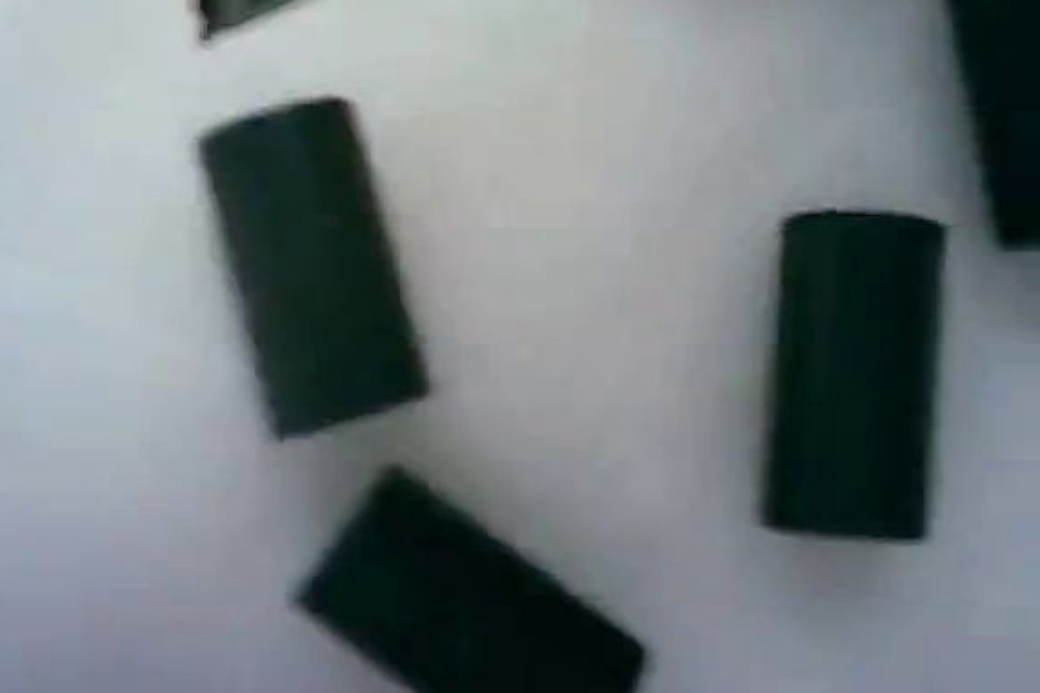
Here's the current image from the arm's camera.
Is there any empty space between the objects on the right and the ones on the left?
Yes, a wide stretch of bare surface separates them.
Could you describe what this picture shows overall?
Several dark, nearly black pieces with a roughly rectangular outline are scattered over a plain pale surface. Some of them are cut off by the edges of the picture. The image is a bit blurry, with soft shading across the background.
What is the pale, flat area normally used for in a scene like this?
It looks like a plain surface, which would normally be used for setting things down on.
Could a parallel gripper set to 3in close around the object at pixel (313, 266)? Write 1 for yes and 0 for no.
1
